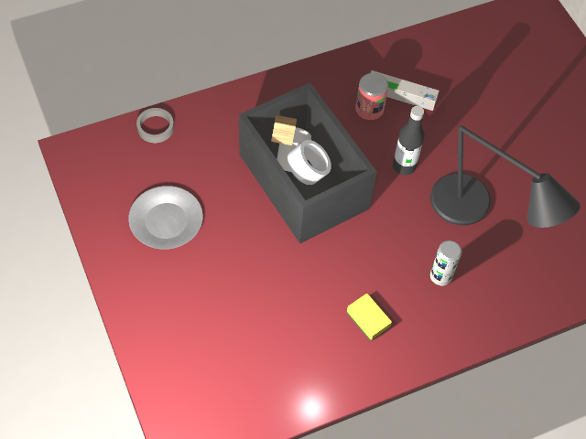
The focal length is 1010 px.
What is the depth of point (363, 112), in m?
2.625
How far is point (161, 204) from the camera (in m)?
2.488
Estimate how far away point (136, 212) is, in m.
2.461
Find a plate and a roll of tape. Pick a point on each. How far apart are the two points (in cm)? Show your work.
Plate: at (165, 217), depth ≈ 247.0 cm
Roll of tape: at (313, 157), depth ≈ 244.7 cm
Gap in the image plane ≈ 38.8 cm
Depth gap = 247.0 - 244.7 = 2.3 cm
Total distance = sqrt(gap in the image plane^2 + depth gap^2) = sqrt(38.8^2 + 2.3^2) = 38.9 cm
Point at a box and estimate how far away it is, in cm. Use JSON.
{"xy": [410, 92], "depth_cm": 264.7}
